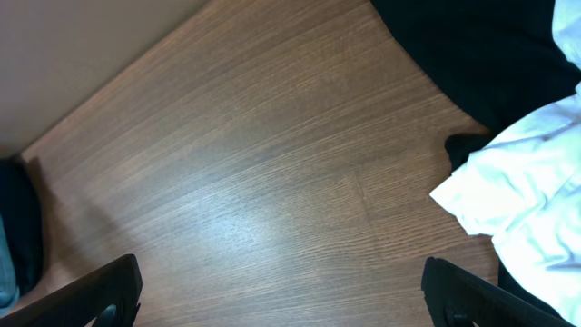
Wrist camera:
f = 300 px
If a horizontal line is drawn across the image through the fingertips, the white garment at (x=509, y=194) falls above it.
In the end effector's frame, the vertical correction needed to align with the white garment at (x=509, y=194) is 5.0 cm down.
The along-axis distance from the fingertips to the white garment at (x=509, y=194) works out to 13.3 cm.
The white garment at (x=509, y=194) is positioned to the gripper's right.
